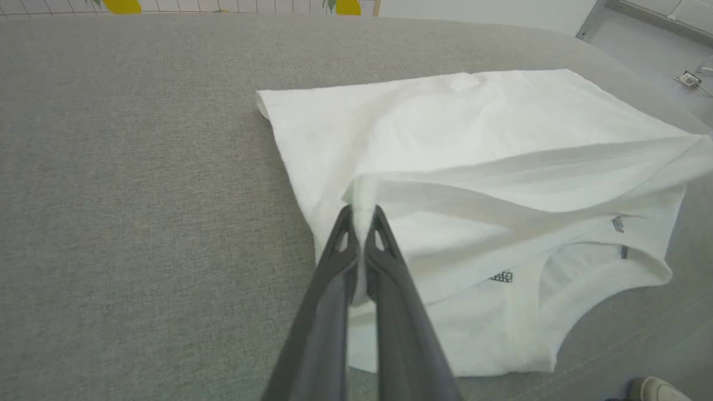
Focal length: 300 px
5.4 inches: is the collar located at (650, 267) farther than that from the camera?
Yes
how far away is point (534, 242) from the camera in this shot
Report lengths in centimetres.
About 20.5 centimetres.
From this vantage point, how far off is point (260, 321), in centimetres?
Looks like 15.5 centimetres.
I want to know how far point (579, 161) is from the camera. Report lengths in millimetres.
Roughly 211 millimetres.
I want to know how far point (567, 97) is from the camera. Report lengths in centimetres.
It's 32.4 centimetres away.
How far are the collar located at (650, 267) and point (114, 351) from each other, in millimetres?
They're about 369 millimetres apart.
